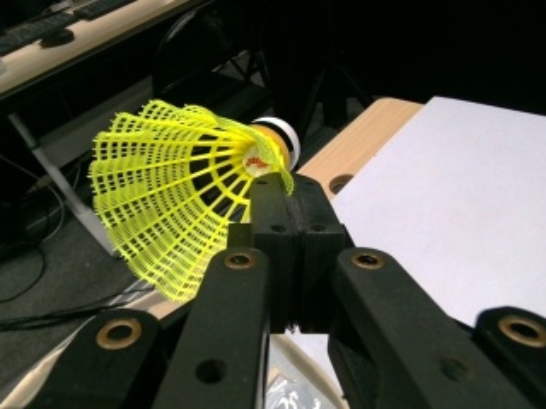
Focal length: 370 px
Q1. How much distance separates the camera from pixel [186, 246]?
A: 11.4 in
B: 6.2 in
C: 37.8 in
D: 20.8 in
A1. B

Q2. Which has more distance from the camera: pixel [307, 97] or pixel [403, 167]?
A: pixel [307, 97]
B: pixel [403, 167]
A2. A

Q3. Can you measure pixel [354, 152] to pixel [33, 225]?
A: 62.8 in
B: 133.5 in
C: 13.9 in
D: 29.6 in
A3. A

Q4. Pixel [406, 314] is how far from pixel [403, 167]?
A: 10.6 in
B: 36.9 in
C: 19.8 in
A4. C

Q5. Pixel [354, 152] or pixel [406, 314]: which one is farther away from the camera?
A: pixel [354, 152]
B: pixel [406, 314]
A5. A

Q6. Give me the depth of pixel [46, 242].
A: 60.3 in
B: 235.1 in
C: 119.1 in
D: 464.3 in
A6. A

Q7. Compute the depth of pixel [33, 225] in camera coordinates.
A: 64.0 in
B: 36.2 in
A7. A

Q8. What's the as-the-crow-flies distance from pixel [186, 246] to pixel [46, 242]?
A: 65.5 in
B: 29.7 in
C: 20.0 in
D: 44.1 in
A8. A

